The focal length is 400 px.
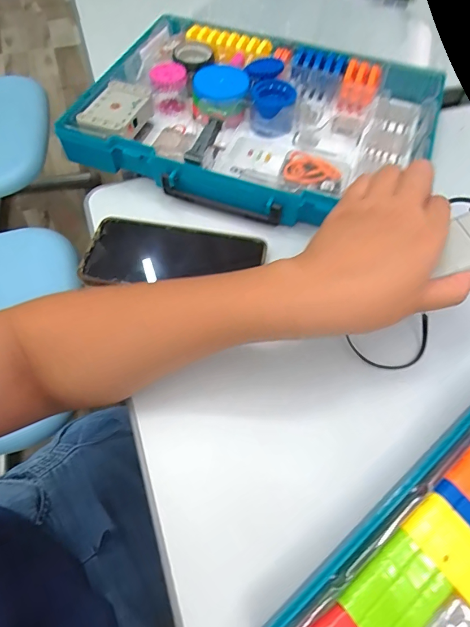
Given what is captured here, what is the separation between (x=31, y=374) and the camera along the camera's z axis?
25.0 centimetres

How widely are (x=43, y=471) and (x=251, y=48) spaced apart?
1.732 ft

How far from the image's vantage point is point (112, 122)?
1.272ft

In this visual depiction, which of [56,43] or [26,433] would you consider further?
[56,43]

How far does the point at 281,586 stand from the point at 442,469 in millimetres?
124

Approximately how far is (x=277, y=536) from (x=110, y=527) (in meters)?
0.194

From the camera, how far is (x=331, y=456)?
11.25 inches

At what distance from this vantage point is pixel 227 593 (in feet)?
0.822

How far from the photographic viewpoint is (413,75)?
1.473ft

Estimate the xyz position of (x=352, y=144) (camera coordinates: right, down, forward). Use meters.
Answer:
(0.129, -0.185, 0.433)

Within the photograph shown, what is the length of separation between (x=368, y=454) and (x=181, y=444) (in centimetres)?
13.6

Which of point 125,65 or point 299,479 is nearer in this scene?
point 299,479

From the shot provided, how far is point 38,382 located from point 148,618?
260mm

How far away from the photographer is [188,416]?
0.984ft

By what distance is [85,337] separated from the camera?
0.257m

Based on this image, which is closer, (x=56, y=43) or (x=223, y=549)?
(x=223, y=549)

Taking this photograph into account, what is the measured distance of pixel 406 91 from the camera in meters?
0.461

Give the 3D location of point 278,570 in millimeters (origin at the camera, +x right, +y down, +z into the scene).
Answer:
(28, 164, 253)

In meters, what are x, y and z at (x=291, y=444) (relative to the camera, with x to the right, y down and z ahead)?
(0.042, 0.097, 0.292)

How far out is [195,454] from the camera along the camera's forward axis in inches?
11.44

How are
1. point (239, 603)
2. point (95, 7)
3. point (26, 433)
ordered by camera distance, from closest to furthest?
1. point (239, 603)
2. point (26, 433)
3. point (95, 7)

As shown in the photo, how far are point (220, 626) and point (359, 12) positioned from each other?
2.403 feet

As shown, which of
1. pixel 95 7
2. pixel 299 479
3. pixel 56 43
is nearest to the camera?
pixel 299 479
